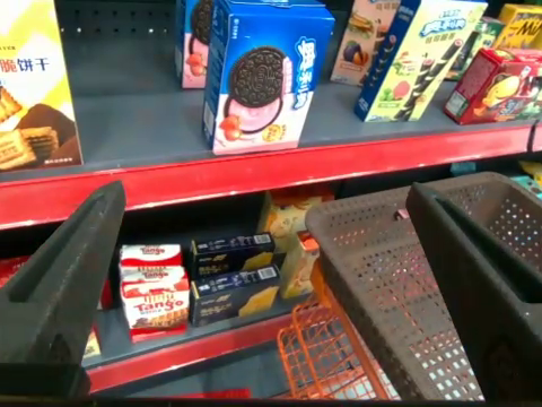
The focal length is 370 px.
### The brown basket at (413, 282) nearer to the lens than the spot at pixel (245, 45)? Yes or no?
no

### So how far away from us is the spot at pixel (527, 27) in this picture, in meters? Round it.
0.60 m

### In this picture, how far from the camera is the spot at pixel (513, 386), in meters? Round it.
0.08 m

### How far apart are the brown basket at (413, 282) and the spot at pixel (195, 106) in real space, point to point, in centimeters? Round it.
40 cm

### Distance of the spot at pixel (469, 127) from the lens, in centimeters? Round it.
53 cm

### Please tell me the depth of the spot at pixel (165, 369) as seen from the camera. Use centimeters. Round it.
69 cm

